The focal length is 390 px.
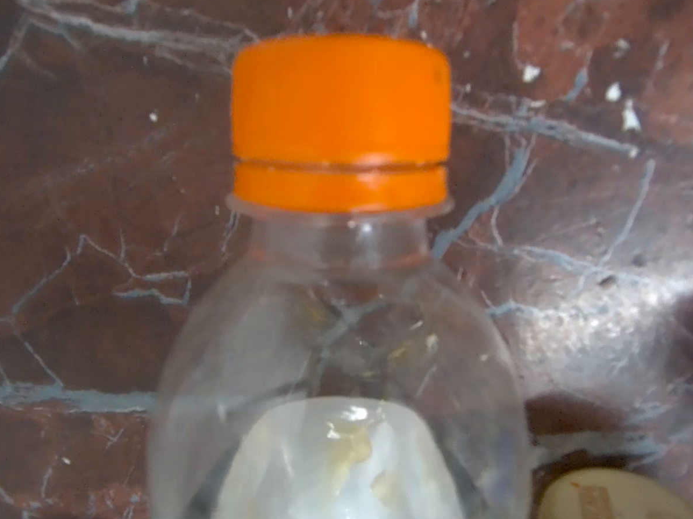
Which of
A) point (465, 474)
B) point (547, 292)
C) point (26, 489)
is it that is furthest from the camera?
point (26, 489)

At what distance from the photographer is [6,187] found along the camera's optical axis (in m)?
0.106

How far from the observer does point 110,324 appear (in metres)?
0.113

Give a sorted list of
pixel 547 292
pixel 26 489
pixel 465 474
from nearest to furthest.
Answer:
pixel 465 474
pixel 547 292
pixel 26 489

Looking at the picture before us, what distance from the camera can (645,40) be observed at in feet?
0.233

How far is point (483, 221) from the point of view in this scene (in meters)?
0.086

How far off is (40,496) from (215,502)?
0.122 m

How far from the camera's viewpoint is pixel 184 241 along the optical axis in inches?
3.96

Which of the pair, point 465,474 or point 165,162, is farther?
point 165,162

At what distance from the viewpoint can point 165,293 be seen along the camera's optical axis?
107 millimetres

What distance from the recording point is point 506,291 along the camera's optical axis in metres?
0.090

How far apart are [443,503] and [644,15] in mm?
87

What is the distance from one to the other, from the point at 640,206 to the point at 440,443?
60mm

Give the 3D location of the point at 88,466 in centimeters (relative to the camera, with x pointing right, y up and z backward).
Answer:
(-8.9, -6.6, -13.4)

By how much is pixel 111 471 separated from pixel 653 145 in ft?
0.568

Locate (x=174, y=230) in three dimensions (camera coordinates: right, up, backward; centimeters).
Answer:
(-4.5, 0.7, -10.0)

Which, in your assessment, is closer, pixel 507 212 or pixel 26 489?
pixel 507 212

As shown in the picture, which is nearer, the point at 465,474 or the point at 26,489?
the point at 465,474

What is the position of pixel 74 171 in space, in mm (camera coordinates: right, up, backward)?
(-71, 22, -100)

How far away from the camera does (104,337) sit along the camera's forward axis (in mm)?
115

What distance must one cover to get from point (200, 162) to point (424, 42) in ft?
0.185

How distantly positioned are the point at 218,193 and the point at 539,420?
0.309 ft

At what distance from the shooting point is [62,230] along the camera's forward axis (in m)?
0.107
